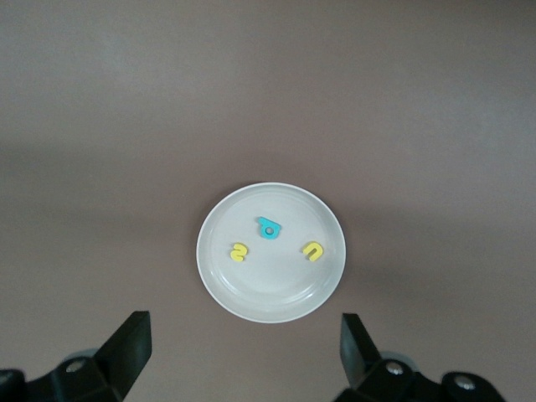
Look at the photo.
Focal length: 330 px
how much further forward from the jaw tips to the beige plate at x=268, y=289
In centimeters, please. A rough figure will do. 29 centimeters
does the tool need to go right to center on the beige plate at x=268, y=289 Yes
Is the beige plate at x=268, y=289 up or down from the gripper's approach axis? Down
